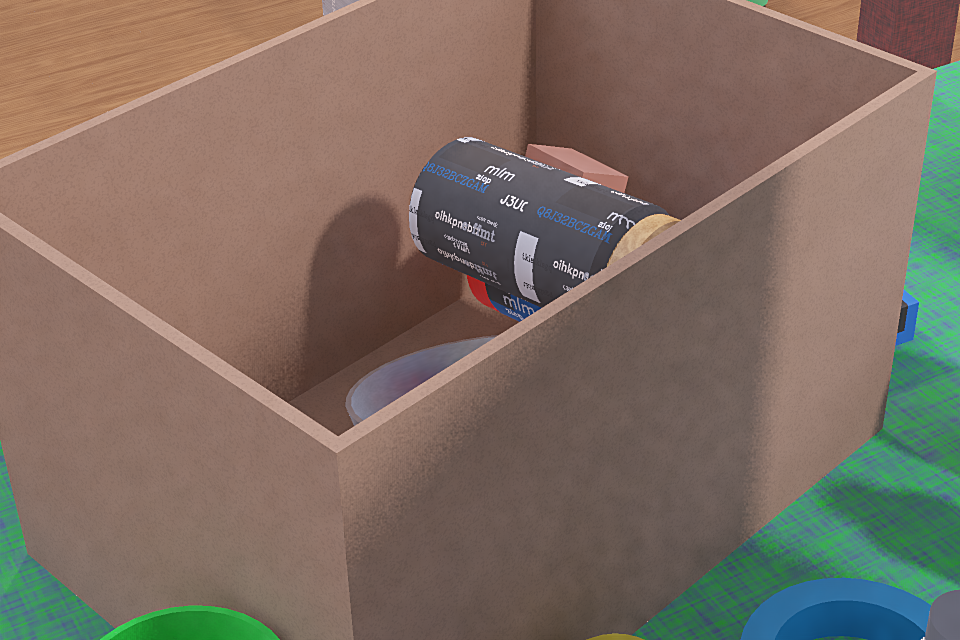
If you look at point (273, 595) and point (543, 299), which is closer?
point (273, 595)

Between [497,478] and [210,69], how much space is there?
274 mm

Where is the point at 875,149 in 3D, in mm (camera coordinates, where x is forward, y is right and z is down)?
(807, 184, -79)

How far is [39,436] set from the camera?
2.623 ft

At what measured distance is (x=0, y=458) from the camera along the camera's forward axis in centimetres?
94.4

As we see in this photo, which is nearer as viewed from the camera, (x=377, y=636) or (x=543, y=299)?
(x=377, y=636)

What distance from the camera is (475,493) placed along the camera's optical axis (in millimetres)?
679

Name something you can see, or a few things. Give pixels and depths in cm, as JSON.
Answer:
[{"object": "jar", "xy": [523, 220], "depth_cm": 82.5}]

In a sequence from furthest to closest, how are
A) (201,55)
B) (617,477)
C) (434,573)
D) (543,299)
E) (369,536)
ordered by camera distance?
(201,55) → (543,299) → (617,477) → (434,573) → (369,536)

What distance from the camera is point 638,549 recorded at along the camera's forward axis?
0.799 metres

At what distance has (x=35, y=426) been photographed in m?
0.798

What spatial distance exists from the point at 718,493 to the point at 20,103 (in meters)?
1.963

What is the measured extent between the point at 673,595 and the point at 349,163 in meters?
0.286

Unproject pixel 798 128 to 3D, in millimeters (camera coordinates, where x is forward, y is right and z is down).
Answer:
(889, 163, -98)

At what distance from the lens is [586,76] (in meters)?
0.985

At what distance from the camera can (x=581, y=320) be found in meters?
0.684

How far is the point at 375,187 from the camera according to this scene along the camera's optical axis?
95.3 cm

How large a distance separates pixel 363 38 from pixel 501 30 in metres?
0.108
